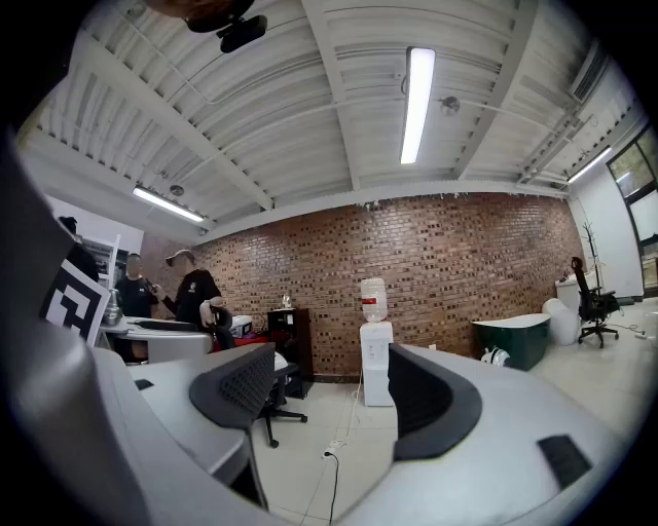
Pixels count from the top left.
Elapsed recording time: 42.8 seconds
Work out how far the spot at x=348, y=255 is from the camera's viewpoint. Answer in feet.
6.7
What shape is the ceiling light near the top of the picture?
It is a long, narrow rectangle.
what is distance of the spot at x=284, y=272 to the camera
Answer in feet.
7.3
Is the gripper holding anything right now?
No, the gripper doesn't appear to be holding anything.
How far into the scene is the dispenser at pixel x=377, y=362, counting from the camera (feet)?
4.3
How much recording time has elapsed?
42.8 seconds
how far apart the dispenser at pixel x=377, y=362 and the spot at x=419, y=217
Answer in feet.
6.1
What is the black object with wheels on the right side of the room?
It is a black office chair.
